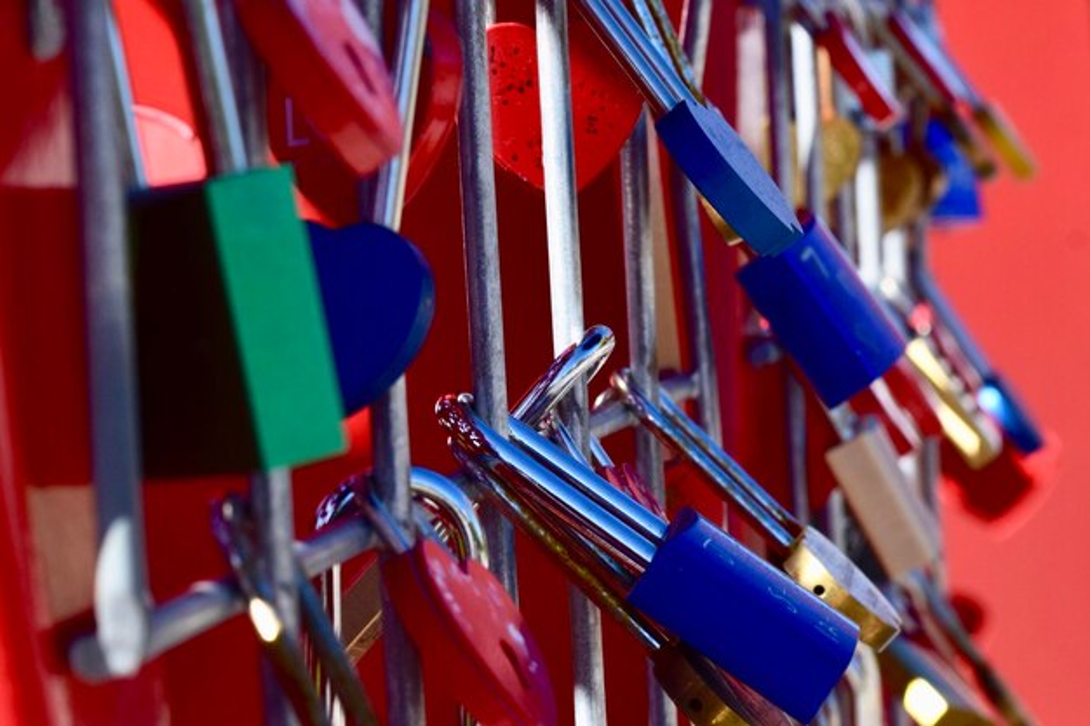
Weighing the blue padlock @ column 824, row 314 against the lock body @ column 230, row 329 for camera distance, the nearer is the lock body.
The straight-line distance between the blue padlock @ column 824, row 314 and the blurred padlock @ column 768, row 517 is 39 mm.
